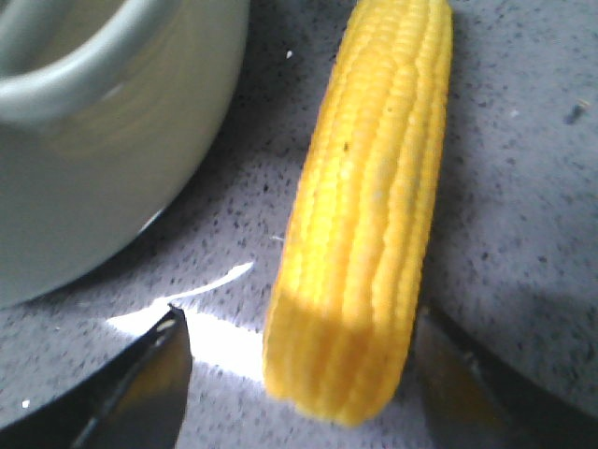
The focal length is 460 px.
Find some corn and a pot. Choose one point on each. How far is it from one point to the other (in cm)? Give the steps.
Corn: at (364, 235), depth ≈ 14.5 cm
Pot: at (94, 140), depth ≈ 16.1 cm
Offset across the image ≈ 9.8 cm
Depth offset = 16.1 - 14.5 = 1.6 cm
Straight-line distance = √(offset across the image² + depth offset²) = √(9.8² + 1.6²) = 9.9 cm
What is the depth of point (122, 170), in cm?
18.1
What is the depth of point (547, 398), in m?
0.075
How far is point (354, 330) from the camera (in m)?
0.142
